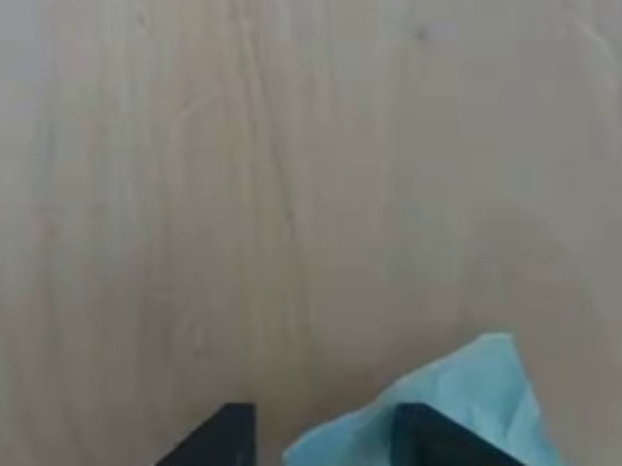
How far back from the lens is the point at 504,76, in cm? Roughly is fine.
11 cm
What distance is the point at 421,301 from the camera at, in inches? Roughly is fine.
4 in
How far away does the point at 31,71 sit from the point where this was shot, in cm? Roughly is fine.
10 cm
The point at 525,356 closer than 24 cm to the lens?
yes
